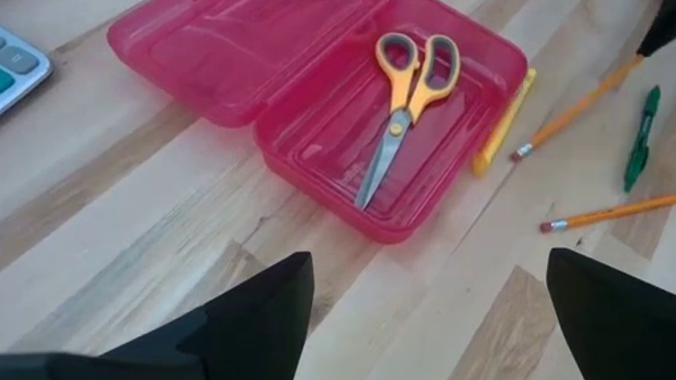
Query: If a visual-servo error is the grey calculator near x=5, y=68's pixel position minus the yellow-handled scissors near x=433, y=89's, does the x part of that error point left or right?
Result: Left
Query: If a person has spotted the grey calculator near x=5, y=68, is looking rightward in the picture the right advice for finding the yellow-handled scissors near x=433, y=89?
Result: Yes
